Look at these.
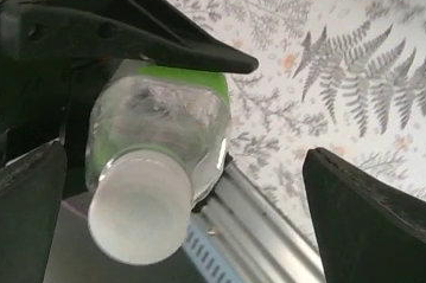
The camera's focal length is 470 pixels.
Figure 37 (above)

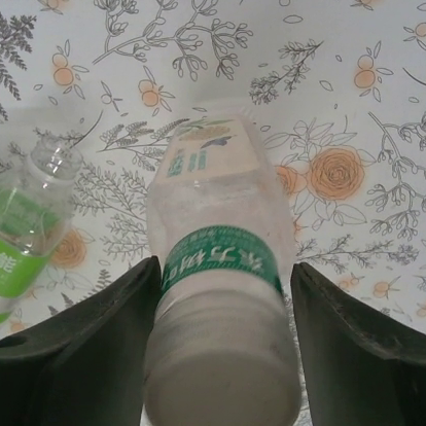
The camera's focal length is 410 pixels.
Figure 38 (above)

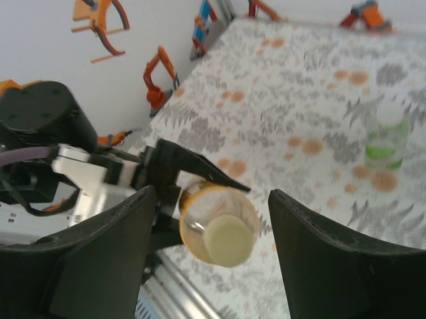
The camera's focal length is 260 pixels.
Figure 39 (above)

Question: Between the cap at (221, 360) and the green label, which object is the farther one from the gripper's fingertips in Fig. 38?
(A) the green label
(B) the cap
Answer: (B)

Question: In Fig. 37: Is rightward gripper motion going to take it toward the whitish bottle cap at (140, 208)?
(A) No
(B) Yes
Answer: (A)

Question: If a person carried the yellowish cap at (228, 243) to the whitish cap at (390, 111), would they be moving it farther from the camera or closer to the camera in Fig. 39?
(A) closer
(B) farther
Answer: (B)

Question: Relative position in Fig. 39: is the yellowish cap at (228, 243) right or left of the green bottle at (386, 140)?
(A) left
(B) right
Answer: (A)

